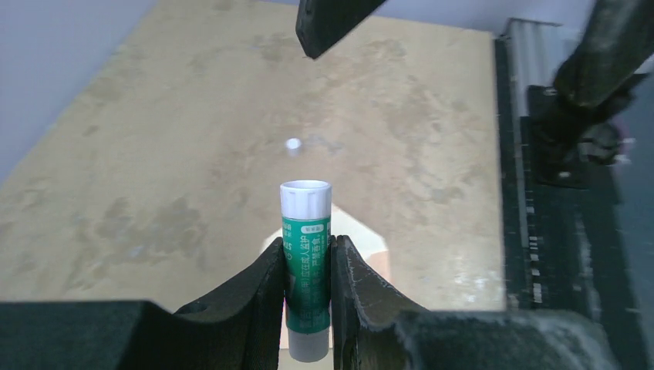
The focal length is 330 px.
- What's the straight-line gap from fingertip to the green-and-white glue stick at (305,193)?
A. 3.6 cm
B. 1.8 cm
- A. 3.6 cm
